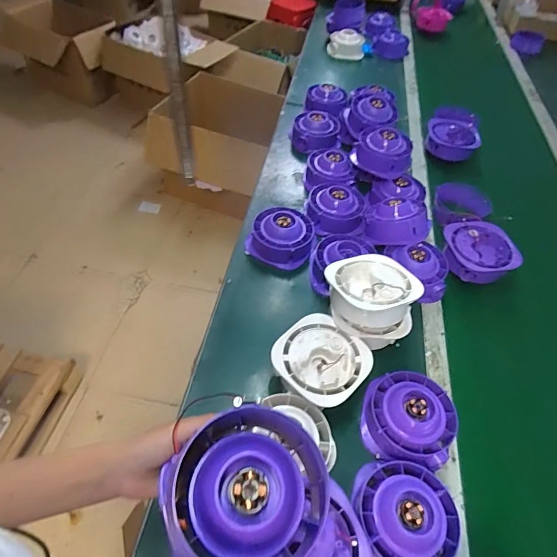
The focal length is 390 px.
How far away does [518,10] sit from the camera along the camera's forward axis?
1700 millimetres

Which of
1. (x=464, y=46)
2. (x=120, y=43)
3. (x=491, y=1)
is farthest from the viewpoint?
(x=120, y=43)

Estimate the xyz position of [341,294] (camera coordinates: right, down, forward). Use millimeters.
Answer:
(102, 26, 633)

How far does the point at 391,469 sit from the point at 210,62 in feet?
7.129

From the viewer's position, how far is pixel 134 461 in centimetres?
36.1

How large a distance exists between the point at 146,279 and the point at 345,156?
105.8 cm

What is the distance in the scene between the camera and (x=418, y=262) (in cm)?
77.4

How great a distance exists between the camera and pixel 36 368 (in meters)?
1.274

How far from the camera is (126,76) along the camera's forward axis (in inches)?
93.77

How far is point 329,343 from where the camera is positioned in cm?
64.6

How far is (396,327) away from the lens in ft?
2.185

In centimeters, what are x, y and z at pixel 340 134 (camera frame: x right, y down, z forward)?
(17.1, -40.1, 109.0)

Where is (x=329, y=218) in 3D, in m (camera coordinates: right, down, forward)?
(0.114, -0.134, 0.869)

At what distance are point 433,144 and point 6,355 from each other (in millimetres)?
1488

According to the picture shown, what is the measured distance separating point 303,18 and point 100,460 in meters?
2.599

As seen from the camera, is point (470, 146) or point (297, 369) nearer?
point (297, 369)

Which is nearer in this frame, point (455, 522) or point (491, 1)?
point (455, 522)

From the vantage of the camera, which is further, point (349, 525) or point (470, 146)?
point (470, 146)

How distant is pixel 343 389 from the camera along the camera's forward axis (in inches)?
23.24

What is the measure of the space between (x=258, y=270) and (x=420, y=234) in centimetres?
34.0

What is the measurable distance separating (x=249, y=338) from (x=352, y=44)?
1250 millimetres

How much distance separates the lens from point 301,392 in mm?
588

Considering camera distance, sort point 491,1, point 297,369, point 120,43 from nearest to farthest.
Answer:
point 297,369 → point 491,1 → point 120,43
